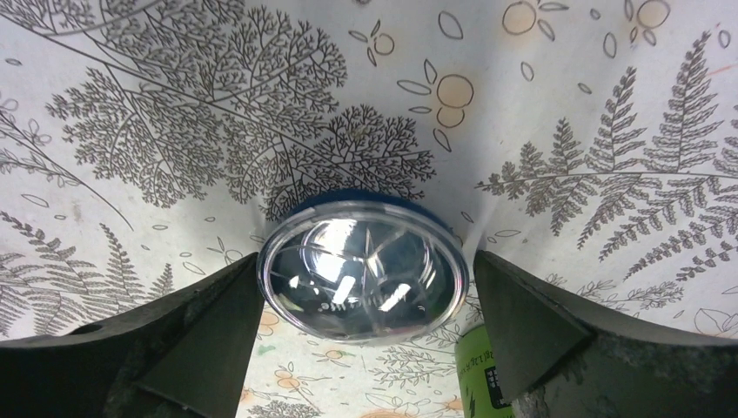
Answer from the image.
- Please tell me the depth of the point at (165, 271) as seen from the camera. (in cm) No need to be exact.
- Approx. 16 centimetres.
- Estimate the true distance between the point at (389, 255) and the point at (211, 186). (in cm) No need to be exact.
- Approx. 7 centimetres.
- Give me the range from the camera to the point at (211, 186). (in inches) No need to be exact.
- Approx. 5 inches.
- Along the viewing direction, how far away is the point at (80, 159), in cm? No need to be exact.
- Approx. 13 centimetres.
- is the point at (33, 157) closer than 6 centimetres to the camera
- No.
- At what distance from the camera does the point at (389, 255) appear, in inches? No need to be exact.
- Approx. 5 inches.
